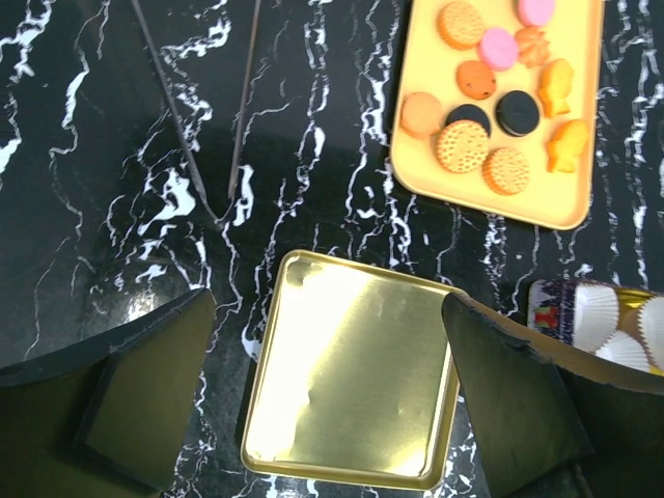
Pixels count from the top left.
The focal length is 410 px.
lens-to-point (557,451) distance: 7.6 cm
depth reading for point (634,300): 39.1 cm
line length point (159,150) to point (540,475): 33.0 cm
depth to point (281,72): 35.9 cm
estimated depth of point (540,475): 8.2 cm
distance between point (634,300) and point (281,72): 40.0 cm
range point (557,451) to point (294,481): 29.6 cm
